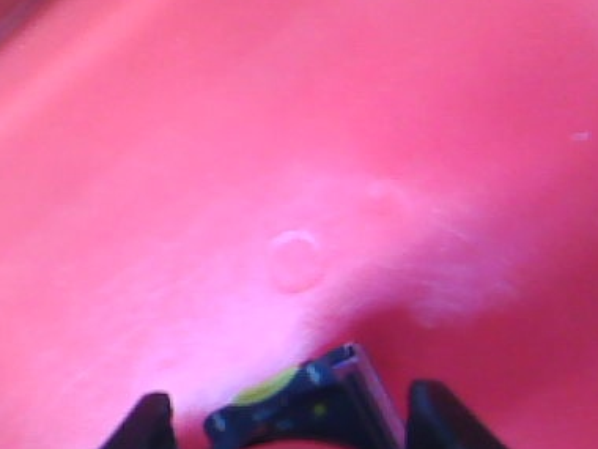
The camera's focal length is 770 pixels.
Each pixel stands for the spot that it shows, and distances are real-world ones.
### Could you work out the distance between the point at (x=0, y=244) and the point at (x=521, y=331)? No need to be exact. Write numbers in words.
fourteen centimetres

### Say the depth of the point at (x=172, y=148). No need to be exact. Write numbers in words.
twenty centimetres

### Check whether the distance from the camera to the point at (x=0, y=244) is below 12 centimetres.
no

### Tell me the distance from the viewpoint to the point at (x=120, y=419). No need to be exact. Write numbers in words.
twenty centimetres

